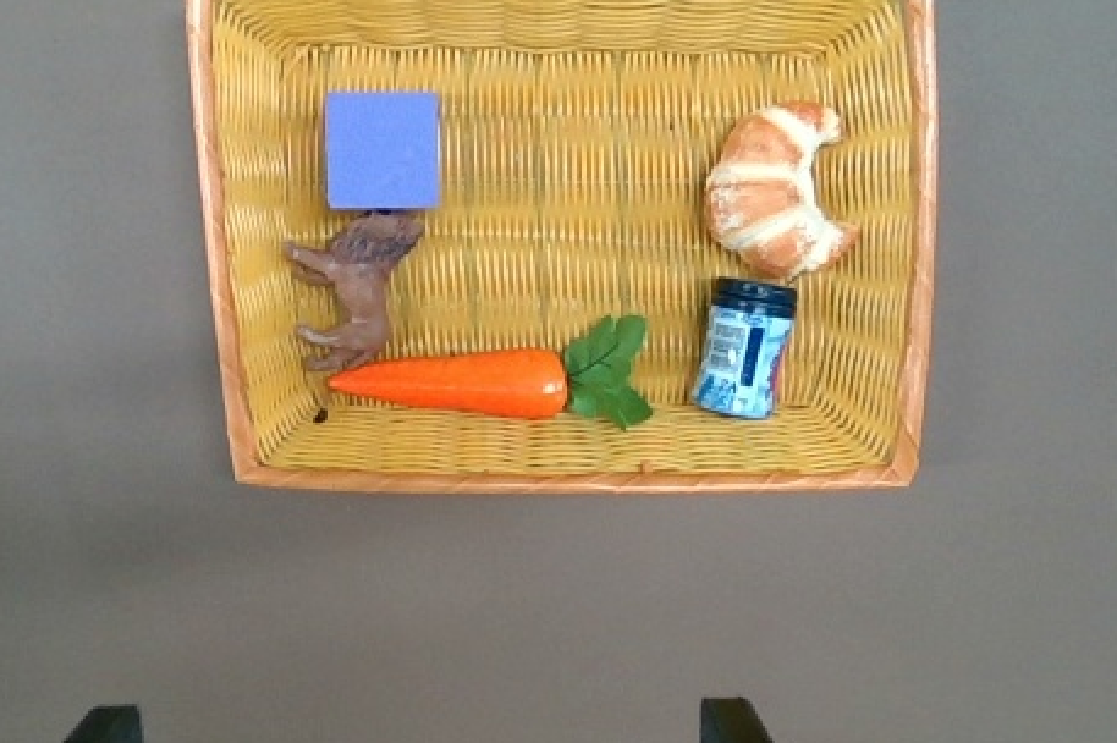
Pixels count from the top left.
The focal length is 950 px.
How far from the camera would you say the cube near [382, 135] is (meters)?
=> It's roughly 0.508 meters from the lens.
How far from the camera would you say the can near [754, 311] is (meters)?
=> It's roughly 0.545 meters from the lens.
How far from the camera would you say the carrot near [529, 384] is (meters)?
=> It's roughly 0.564 meters from the lens.
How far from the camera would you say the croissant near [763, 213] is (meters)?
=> It's roughly 0.534 meters from the lens.
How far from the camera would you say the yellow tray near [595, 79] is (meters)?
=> It's roughly 0.556 meters from the lens.
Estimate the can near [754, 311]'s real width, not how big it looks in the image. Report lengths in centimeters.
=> I'd say 4.2 centimeters.
